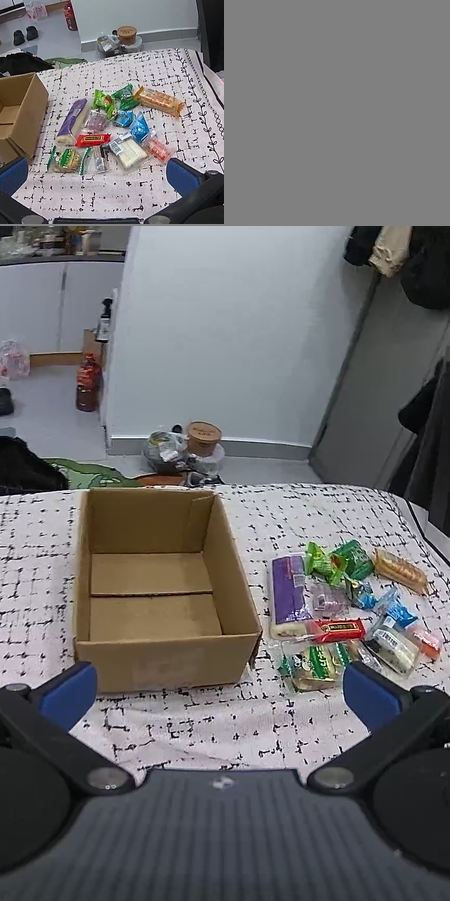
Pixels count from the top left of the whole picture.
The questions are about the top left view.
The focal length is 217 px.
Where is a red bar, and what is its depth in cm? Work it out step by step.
Location: (92, 139)
Edge pixels: (76, 141), (110, 138)
Span in the image = √((110 - 76)² + (141 - 138)²) = 34 px
Real span ≈ 7.1 cm
Depth = focal length × real span / span in the image = 217 × 7.1 / 34 = 45.3 cm
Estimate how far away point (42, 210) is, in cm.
35.0
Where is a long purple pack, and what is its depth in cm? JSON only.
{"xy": [75, 120], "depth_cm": 46.0}
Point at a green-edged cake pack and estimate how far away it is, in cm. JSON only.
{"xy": [69, 160], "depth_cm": 39.6}
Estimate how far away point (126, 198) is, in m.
0.332
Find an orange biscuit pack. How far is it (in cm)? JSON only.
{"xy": [160, 101], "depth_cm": 43.2}
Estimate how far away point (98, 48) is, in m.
1.459
